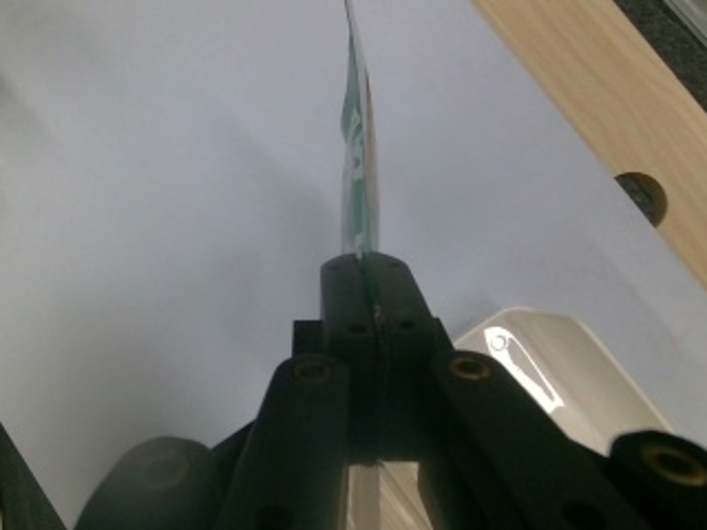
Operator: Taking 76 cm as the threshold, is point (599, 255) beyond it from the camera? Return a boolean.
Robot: false
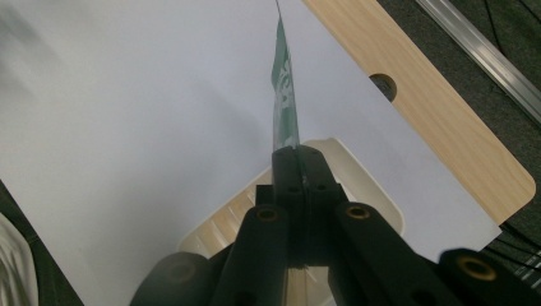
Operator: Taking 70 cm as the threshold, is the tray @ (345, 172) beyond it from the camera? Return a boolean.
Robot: false
